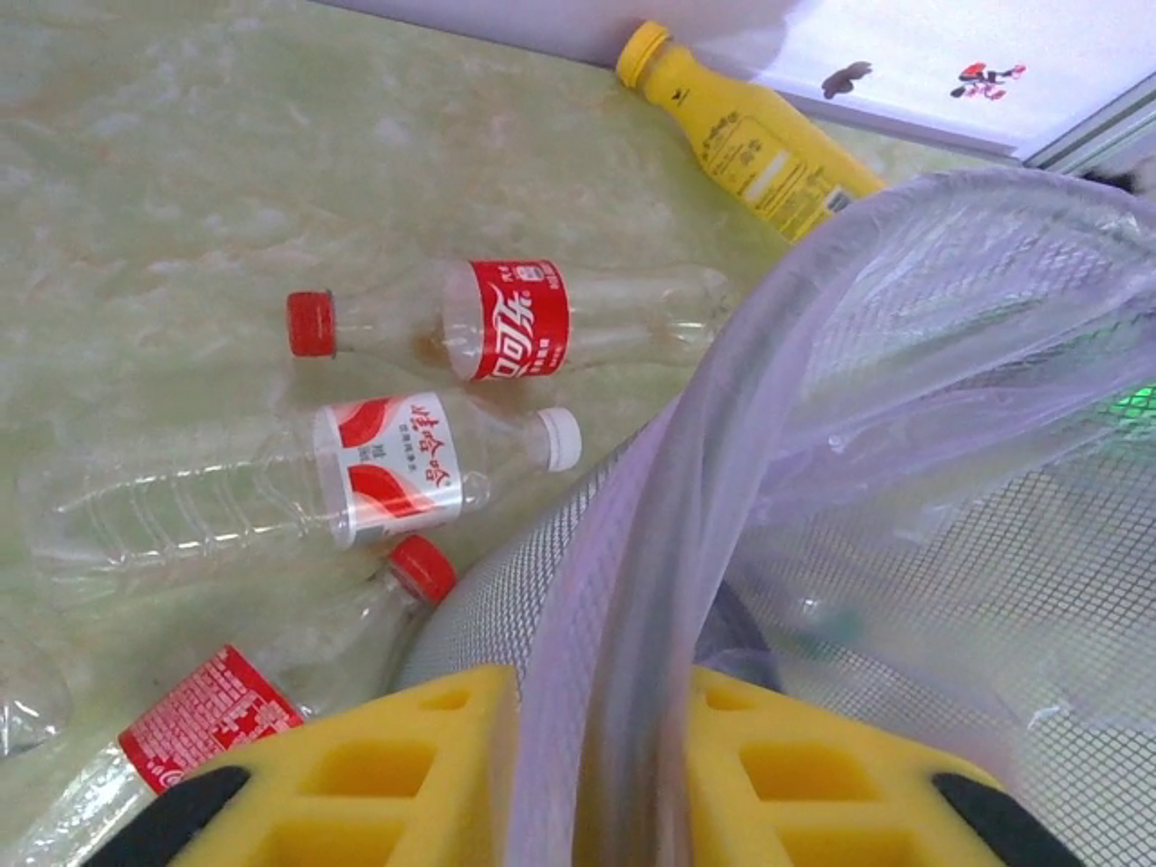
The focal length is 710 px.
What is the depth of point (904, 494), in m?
0.246
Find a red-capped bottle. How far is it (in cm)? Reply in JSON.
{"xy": [235, 705], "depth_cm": 24.6}
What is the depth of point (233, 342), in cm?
34.3
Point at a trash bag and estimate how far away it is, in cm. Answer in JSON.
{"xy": [624, 542], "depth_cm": 9.0}
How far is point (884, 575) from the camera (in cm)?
26.7
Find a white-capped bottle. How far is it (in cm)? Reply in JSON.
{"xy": [326, 479], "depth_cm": 28.5}
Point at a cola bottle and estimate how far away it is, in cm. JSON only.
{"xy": [506, 322], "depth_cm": 34.6}
